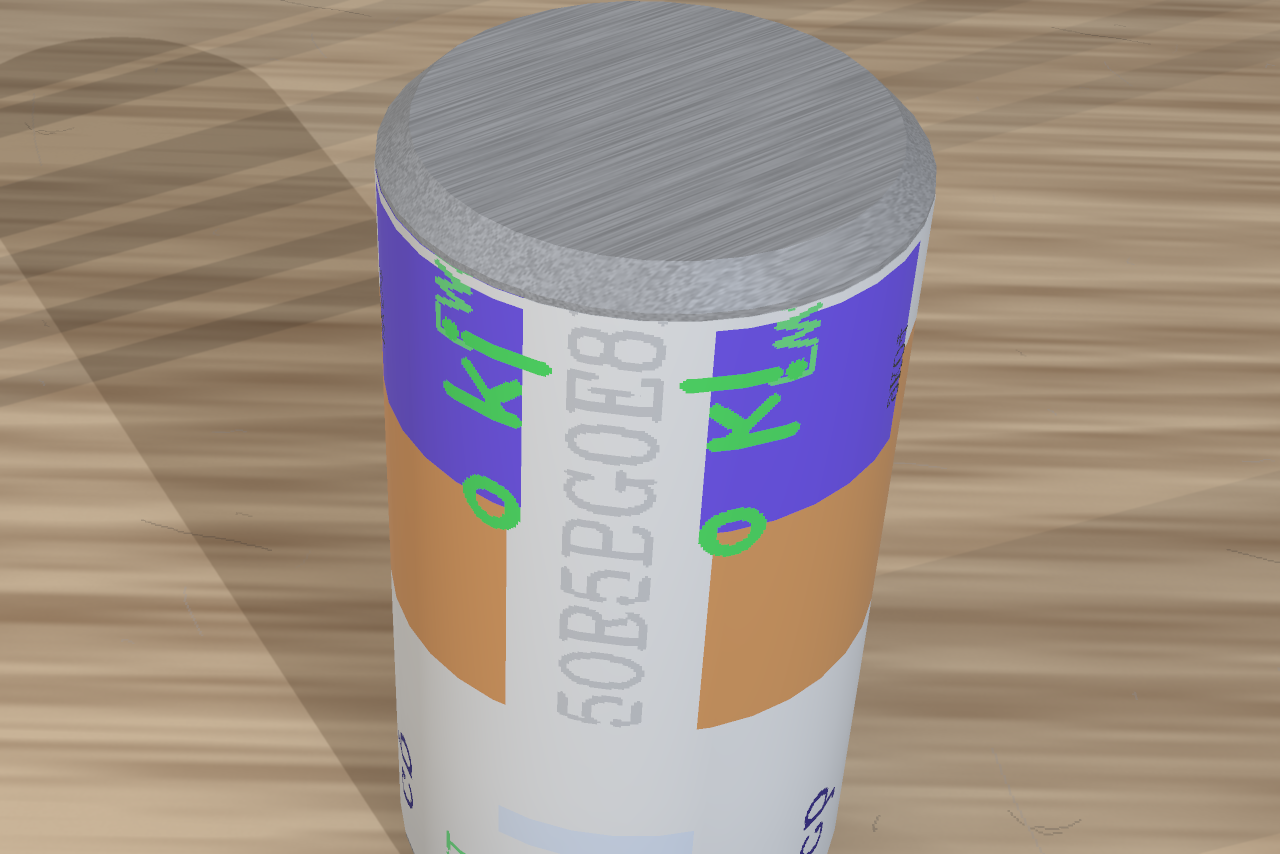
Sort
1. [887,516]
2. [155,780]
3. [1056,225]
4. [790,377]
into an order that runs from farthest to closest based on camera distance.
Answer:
[1056,225]
[887,516]
[155,780]
[790,377]

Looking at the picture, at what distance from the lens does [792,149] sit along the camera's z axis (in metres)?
0.240

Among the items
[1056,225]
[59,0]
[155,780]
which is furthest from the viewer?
[59,0]

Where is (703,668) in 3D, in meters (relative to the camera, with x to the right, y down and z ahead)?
(0.008, 0.030, 0.256)

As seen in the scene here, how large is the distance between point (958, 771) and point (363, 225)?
183 mm

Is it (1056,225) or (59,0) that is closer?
(1056,225)

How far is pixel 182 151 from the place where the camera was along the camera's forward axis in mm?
460

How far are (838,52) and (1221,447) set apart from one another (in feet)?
0.558

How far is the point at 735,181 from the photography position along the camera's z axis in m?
0.234

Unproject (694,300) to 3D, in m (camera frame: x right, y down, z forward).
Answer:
(0.006, -0.013, 0.221)

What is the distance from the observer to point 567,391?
0.229 meters

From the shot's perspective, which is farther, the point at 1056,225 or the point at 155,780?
the point at 1056,225

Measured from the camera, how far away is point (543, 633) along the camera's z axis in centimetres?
25.4

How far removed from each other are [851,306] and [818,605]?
47 millimetres

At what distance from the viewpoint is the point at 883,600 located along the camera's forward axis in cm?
35.9

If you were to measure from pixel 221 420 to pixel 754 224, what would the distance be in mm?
186

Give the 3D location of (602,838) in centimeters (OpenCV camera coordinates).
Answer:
(-0.5, 5.4, 27.5)

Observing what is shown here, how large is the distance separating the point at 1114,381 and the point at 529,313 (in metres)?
0.214

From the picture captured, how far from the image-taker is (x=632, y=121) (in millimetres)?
243

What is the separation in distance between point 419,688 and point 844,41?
278 mm

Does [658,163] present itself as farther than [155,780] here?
No

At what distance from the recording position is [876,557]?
0.904ft

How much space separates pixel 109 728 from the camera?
0.329 meters
